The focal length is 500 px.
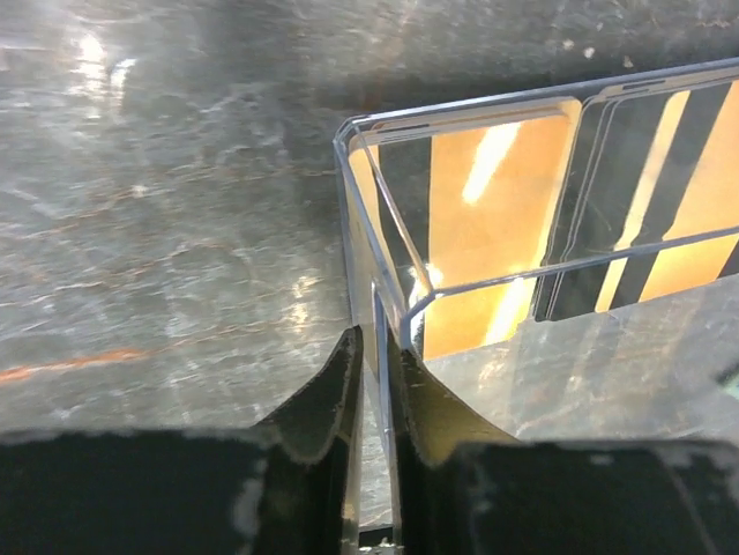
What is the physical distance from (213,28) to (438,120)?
59mm

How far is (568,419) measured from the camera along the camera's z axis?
27.7 cm

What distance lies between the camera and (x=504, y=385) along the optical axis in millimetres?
236

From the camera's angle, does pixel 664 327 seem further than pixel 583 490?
Yes

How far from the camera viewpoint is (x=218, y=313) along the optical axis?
163 millimetres

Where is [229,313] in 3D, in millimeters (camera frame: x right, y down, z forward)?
(-46, 12, 164)

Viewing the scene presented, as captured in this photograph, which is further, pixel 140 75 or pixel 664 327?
pixel 664 327

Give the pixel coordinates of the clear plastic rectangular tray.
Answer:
(357, 231)

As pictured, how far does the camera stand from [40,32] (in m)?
0.10

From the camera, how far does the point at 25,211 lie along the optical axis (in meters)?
0.13

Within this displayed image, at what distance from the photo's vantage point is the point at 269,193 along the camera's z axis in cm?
13.7

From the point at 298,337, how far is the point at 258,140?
0.252 ft

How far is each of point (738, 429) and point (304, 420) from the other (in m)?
0.41

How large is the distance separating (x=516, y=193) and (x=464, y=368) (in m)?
0.09

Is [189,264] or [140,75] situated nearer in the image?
[140,75]

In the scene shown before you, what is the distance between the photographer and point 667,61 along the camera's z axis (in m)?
0.14

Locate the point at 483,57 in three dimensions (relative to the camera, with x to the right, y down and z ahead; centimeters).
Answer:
(2.9, -5.5, 12.4)

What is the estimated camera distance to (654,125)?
5.90 inches
